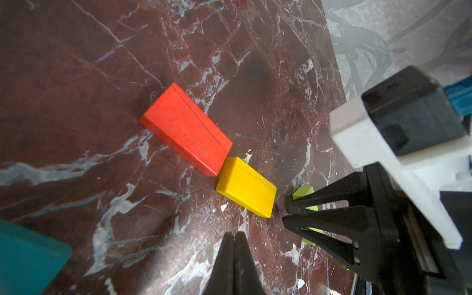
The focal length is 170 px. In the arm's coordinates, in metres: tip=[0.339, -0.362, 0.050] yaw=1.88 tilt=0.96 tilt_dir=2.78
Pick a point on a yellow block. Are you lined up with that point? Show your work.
Yellow block: at (243, 185)
Spot straight below the gripper: (201, 229)
Gap right in the picture ≈ 0.028 m
Gap up in the picture ≈ 0.029 m
Picture right, in the arm's axes = (cos(yaw), sin(yaw)) = (cos(1.88), sin(1.88)) = (-0.304, 0.953)
Picture up, in the arm's axes = (-sin(yaw), cos(yaw)) = (-0.953, -0.304)
Move = gap right × picture right + gap up × picture up = 0.028 × (-0.304, 0.953) + 0.029 × (-0.953, -0.304) = (-0.036, 0.018) m
New position = tip + move = (0.339, -0.362) + (-0.036, 0.018) = (0.303, -0.344) m
Distance to move = √((-0.036)² + 0.018²) = 0.040 m
Lined up (within 0.02 m)? 0.040 ≥ 0.02, so no
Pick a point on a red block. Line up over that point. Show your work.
Red block: at (174, 119)
Spot straight below the gripper: (201, 229)
Gap right in the picture ≈ -0.033 m
Gap up in the picture ≈ 0.067 m
Picture right, in the arm's axes = (cos(yaw), sin(yaw)) = (cos(1.88), sin(1.88)) = (-0.304, 0.953)
Picture up, in the arm's axes = (-sin(yaw), cos(yaw)) = (-0.953, -0.304)
Move = gap right × picture right + gap up × picture up = -0.033 × (-0.304, 0.953) + 0.067 × (-0.953, -0.304) = (-0.054, -0.052) m
New position = tip + move = (0.339, -0.362) + (-0.054, -0.052) = (0.285, -0.414) m
Distance to move = √((-0.054)² + (-0.052)²) = 0.075 m
Already lined up (within 0.02 m)? 0.075 ≥ 0.02, so no
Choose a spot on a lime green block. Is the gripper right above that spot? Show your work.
Lime green block: at (307, 188)
Spot straight below the gripper: (201, 229)
Gap right in the picture ≈ 0.146 m
Gap up in the picture ≈ 0.026 m
Picture right, in the arm's axes = (cos(yaw), sin(yaw)) = (cos(1.88), sin(1.88)) = (-0.304, 0.953)
Picture up, in the arm's axes = (-sin(yaw), cos(yaw)) = (-0.953, -0.304)
Move = gap right × picture right + gap up × picture up = 0.146 × (-0.304, 0.953) + 0.026 × (-0.953, -0.304) = (-0.069, 0.131) m
New position = tip + move = (0.339, -0.362) + (-0.069, 0.131) = (0.270, -0.231) m
Distance to move = √((-0.069)² + 0.131²) = 0.148 m
Lined up (within 0.02 m)? 0.148 ≥ 0.02, so no
